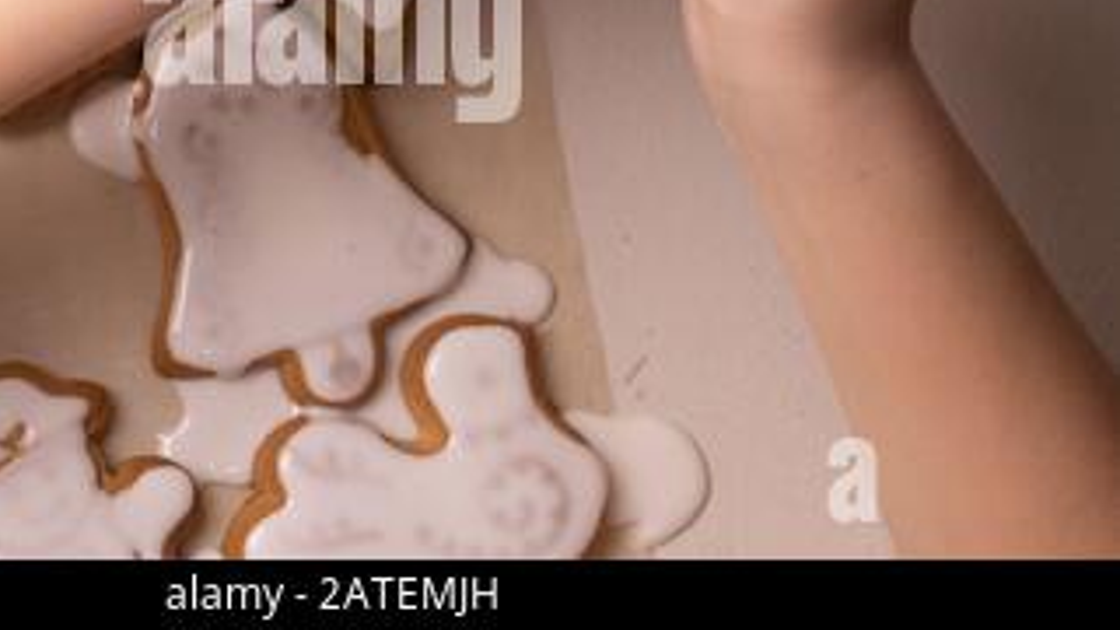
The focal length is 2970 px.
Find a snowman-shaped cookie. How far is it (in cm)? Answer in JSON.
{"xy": [435, 474], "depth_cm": 69.3}
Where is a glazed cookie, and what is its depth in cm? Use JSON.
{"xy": [278, 211], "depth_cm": 69.5}
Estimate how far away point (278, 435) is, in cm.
69.3
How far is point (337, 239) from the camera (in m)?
0.695
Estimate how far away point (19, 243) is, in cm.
69.6
